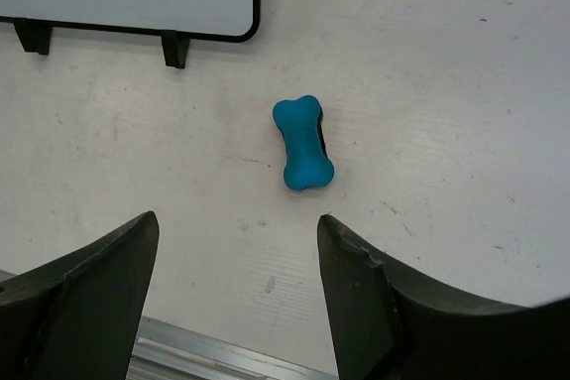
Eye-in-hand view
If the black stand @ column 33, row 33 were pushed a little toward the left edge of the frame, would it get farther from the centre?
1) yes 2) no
1)
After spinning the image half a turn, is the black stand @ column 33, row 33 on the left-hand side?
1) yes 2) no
2)
